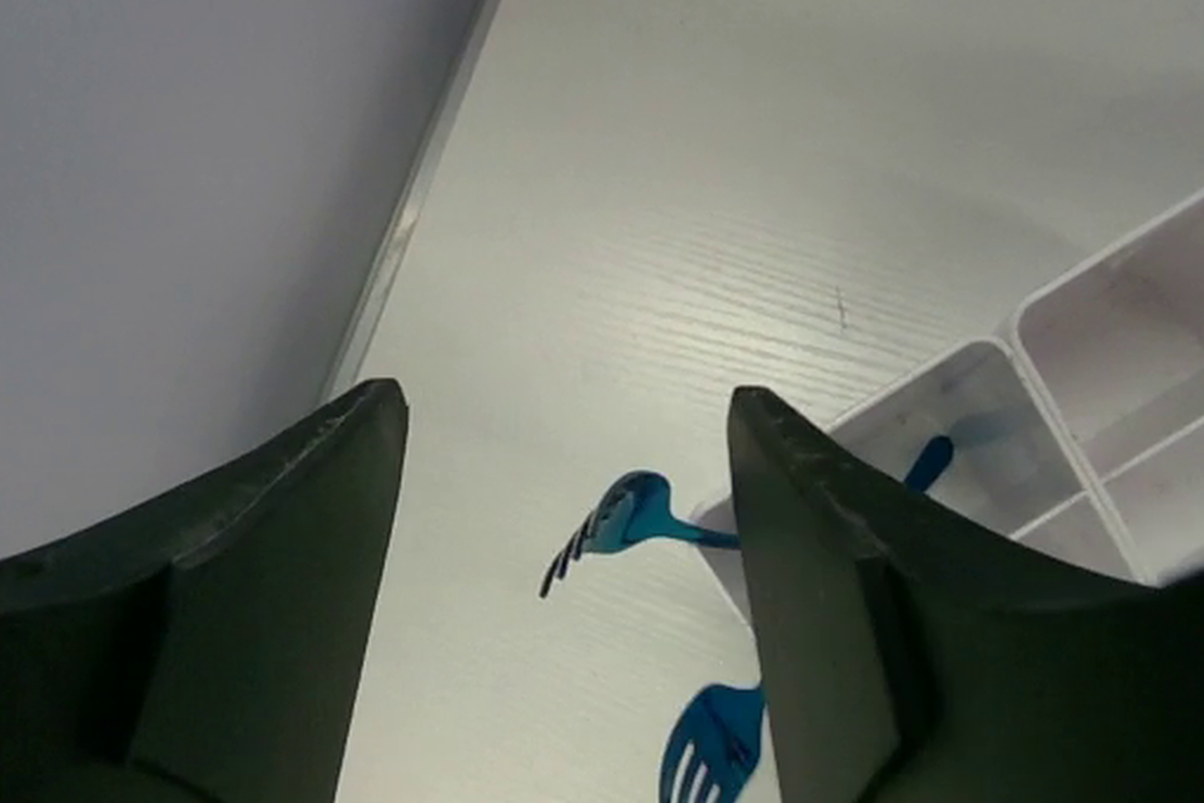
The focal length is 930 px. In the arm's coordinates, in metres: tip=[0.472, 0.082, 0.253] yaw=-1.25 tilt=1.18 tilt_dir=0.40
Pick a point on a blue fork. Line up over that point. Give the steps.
Blue fork: pixel (633, 513)
Spot straight below the gripper: (691, 504)
Error right in the picture ≈ -0.001 m
Error up in the picture ≈ -0.013 m
Picture right, in the arm's axes = (cos(yaw), sin(yaw)) = (cos(-1.25), sin(-1.25)) = (0.315, -0.949)
Picture up, in the arm's axes = (-sin(yaw), cos(yaw)) = (0.949, 0.315)
Move = error right × picture right + error up × picture up = -0.001 × (0.315, -0.949) + (-0.013) × (0.949, 0.315) = (-0.013, -0.003) m
Target = tip + move = (0.472, 0.082) + (-0.013, -0.003) = (0.459, 0.079) m
Distance to move = √((-0.013)² + (-0.003)²) = 0.013 m
Lined up already (within 0.02 m)? 0.013 < 0.02, so yes
